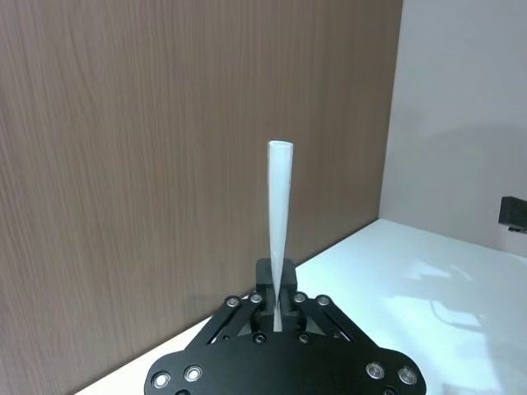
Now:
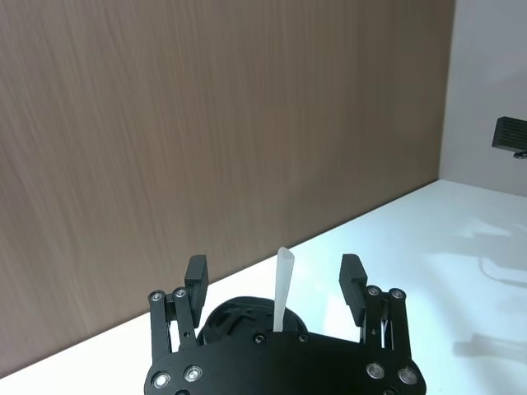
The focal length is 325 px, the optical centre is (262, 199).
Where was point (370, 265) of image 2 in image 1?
hidden
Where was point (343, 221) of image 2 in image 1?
[299, 262]
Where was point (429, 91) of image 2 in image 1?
[376, 138]
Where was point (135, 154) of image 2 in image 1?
[92, 194]
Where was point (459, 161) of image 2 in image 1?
[398, 203]
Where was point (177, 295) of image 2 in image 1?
on the gripper
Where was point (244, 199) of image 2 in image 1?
[208, 243]
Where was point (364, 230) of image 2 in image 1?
[321, 271]
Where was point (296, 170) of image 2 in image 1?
[260, 212]
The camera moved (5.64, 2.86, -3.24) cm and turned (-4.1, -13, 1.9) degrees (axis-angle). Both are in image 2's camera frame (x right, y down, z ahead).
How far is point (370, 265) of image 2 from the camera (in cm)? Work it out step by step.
In image 1: hidden, so can't triangulate
Estimated depth ≈ 49.1 cm
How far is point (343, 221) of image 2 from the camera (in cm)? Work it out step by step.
In image 1: (299, 262)
Lens distortion: small
Corrected for the turn = (299, 262) rotated by (4.1, 13, -1.9) degrees = (378, 238)
Shift in x = 378 - 343 = 35 px
Pixels from centre = 378 - 262 = 116 px
Depth = (focal length * move right - pixels from centre * move ahead) / shift = (325 * 5.64 - 116 * (-3.24)) / 35 = (1833 - (-375.84)) / 35 = 2208.84 / 35 = 63.1 cm
